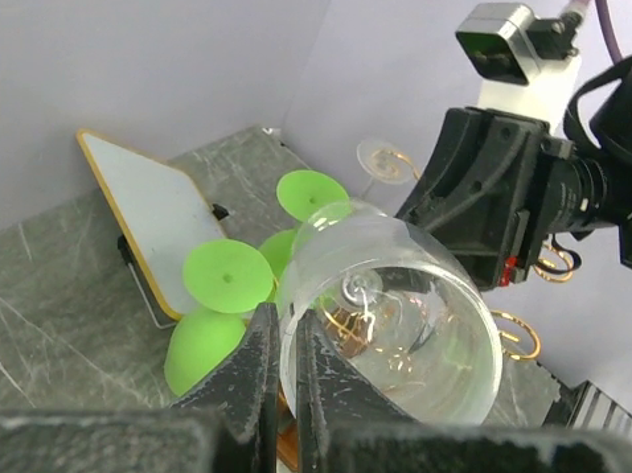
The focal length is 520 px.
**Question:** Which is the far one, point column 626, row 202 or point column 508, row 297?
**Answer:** That would be point column 508, row 297.

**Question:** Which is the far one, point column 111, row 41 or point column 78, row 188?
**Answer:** That would be point column 78, row 188.

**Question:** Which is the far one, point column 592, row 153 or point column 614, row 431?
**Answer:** That would be point column 614, row 431.

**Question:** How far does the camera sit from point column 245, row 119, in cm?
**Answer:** Depth: 94.1 centimeters.

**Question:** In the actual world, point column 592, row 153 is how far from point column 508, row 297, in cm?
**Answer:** That's roughly 58.2 centimeters.

